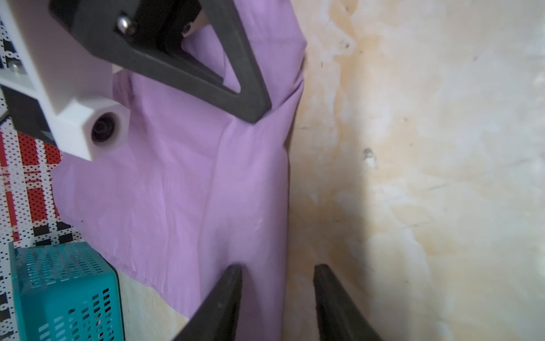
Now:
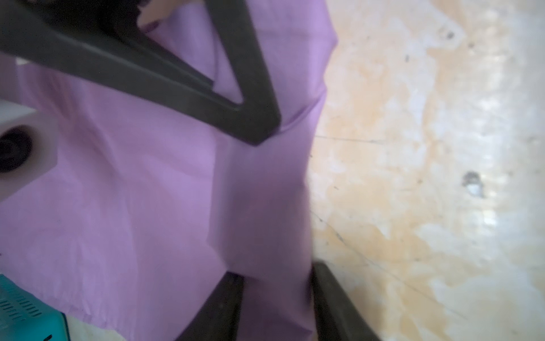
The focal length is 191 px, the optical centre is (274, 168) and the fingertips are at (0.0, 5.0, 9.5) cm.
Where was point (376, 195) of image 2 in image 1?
[308, 170]
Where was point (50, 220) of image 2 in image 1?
[111, 196]
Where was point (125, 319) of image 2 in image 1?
[157, 276]
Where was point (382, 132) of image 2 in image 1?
[309, 121]
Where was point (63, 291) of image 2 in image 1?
[119, 252]
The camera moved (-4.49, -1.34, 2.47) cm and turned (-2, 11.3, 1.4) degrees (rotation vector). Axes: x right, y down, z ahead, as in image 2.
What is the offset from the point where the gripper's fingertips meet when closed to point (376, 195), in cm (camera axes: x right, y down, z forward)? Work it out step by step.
Match in image 1: (308, 170)
Lens distortion: small
Corrected for the turn = (308, 170) rotated by (2, -11.3, -1.4) degrees = (270, 163)
Shift in x = 270 - 376 = -106 px
Pixels from centre = 270 - 274 = -4 px
Depth = (focal length * move right - pixels from centre * move ahead) / shift = (191 * (-4.49) - (-4) * 2.47) / (-106) = (-857.59 - (-9.88)) / (-106) = -847.71 / (-106) = 8.0 cm
Right of the camera = (x - centre x) * depth / focal length = (376 - 274) * 8.0 / 191 = 4.3 cm
Down from the camera = (y - centre y) * depth / focal length = (195 - 168) * 8.0 / 191 = 1.1 cm
From the fingertips = (right, down, depth) - fingertips = (4.3, 1.1, 8.0) - (0.0, 5.0, 9.5) = (4.3, -3.9, -1.5) cm
Between the fingers? no
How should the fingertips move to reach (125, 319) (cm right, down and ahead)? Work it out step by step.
Match in image 1: (157, 276)
Lens distortion: small
Corrected for the turn = (157, 276) rotated by (2, -11.3, -1.4) degrees = (104, 287)
Shift in y = 287 - 319 = -32 px
Pixels from centre = 287 - 168 = 119 px
Depth = (focal length * move down - pixels from centre * move ahead) / shift = (191 * (-1.34) - 119 * 2.47) / (-32) = (-255.94 - 293.93) / (-32) = -549.87 / (-32) = 17.2 cm
Right of the camera: about -13.5 cm
Down from the camera: about 12.7 cm
From the fingertips = (right, down, depth) - fingertips = (-13.5, 12.7, 17.2) - (0.0, 5.0, 9.5) = (-13.5, 7.7, 7.7) cm
Between the fingers? no
